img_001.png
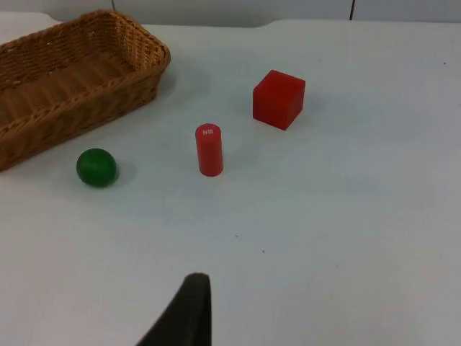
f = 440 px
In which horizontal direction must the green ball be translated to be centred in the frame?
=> right
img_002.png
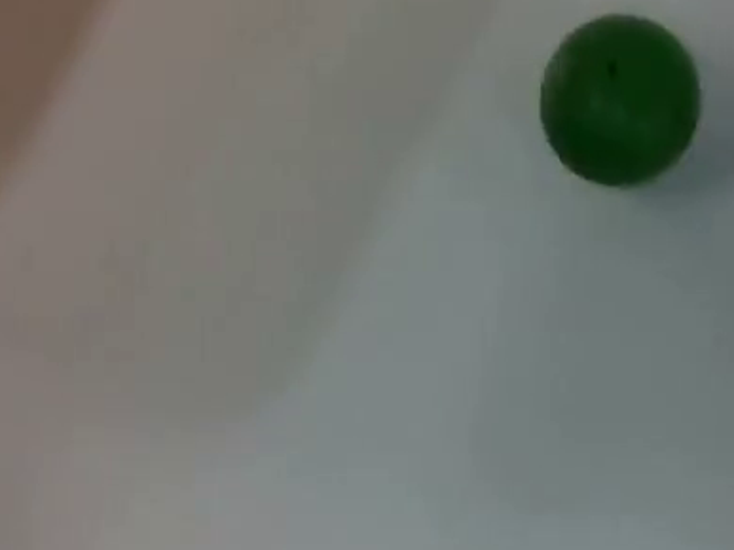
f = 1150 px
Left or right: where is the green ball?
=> right
